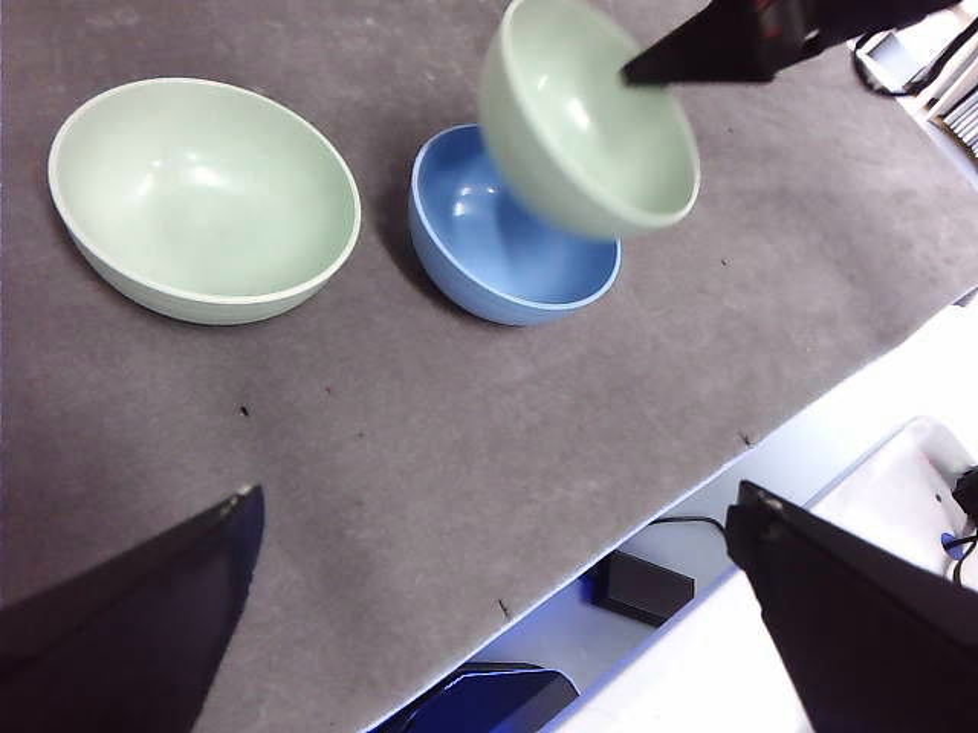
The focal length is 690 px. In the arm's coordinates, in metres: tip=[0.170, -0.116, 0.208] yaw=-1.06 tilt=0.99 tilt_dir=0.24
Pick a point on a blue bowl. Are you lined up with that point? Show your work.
Blue bowl: at (517, 271)
Where the gripper would land, going straight down: (313, 685)
Gap right in the picture ≈ 0.096 m
Gap up in the picture ≈ 0.259 m
Picture right, in the arm's axes = (cos(yaw), sin(yaw)) = (cos(-1.06), sin(-1.06)) = (0.489, -0.872)
Picture up, in the arm's axes = (-sin(yaw), cos(yaw)) = (0.872, 0.489)
Move = gap right × picture right + gap up × picture up = 0.096 × (0.489, -0.872) + 0.259 × (0.872, 0.489) = (0.273, 0.043) m
New position = tip + move = (0.170, -0.116) + (0.273, 0.043) = (0.443, -0.073) m
Distance to move = √(0.273² + 0.043²) = 0.276 m
Lined up (within 0.02 m)? 0.276 ≥ 0.02, so no
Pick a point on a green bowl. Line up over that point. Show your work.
Green bowl: at (205, 199)
Where the gripper would land, going straight down: (313, 685)
Gap right in the picture ≈ -0.097 m
Gap up in the picture ≈ 0.241 m
Picture right, in the arm's axes = (cos(yaw), sin(yaw)) = (cos(-1.06), sin(-1.06)) = (0.489, -0.872)
Picture up, in the arm's axes = (-sin(yaw), cos(yaw)) = (0.872, 0.489)
Move = gap right × picture right + gap up × picture up = -0.097 × (0.489, -0.872) + 0.241 × (0.872, 0.489) = (0.163, 0.202) m
New position = tip + move = (0.170, -0.116) + (0.163, 0.202) = (0.333, 0.086) m
Distance to move = √(0.163² + 0.202²) = 0.260 m
Lined up to begin with (within 0.02 m)? 0.260 ≥ 0.02, so no
